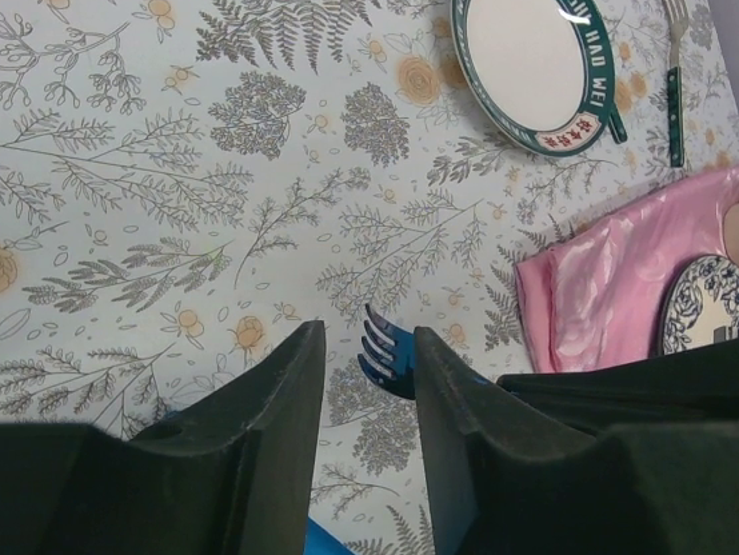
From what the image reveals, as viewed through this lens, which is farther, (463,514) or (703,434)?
(463,514)

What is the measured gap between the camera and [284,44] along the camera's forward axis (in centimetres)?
36.0

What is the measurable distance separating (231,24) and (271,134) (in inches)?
2.99

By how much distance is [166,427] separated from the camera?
7.6cm

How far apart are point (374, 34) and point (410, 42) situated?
0.033 metres

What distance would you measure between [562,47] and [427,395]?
48.8 centimetres

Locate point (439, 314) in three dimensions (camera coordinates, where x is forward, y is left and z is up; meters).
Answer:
(0.405, -0.054, -0.028)

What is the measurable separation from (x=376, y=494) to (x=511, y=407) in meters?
0.308

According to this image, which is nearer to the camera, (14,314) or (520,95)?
(14,314)

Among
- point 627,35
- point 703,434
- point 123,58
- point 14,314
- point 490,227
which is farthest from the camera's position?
point 627,35

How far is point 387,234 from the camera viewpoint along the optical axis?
1.273ft

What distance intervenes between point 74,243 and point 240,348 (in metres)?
0.112

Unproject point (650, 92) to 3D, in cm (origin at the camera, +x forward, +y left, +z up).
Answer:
(57.4, -31.3, 20.6)

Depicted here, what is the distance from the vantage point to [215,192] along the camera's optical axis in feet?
1.076

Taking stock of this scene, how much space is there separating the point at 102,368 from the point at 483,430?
10.66 inches

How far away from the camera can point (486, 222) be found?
437 millimetres

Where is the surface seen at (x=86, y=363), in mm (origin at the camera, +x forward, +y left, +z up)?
(285, 155, -47)

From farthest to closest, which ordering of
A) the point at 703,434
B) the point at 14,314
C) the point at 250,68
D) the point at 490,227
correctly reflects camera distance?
1. the point at 490,227
2. the point at 250,68
3. the point at 14,314
4. the point at 703,434

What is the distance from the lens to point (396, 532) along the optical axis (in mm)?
370

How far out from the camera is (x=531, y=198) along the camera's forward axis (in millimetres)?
466

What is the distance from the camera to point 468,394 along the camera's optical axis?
9.2cm

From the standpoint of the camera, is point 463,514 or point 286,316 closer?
point 463,514

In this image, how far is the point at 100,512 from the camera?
35 mm
